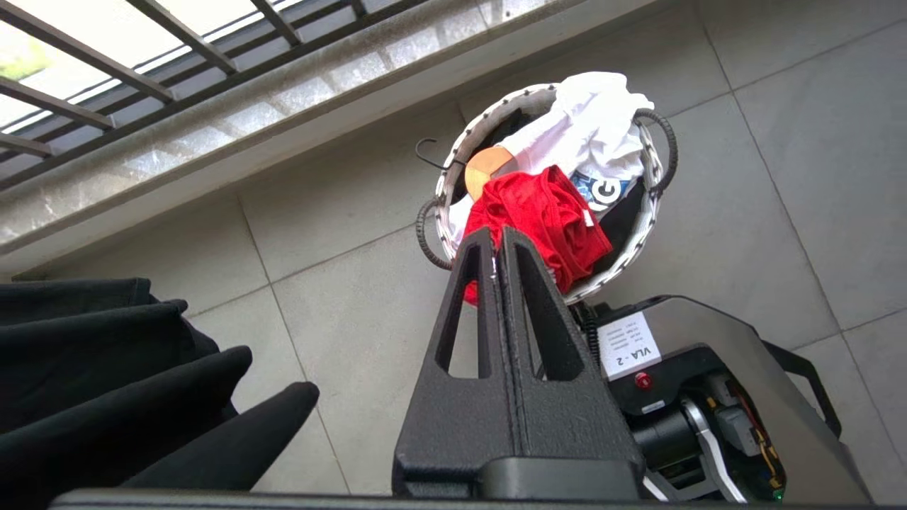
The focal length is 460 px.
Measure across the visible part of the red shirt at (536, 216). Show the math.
Real size ~ 22.8 cm
Opposite edges: (484, 186), (603, 255)
Apparent size = sqrt((603 - 484)**2 + (255 - 186)**2) = 138 px
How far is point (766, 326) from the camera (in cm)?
109.4
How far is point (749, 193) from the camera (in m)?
1.084
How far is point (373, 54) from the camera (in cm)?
89.5
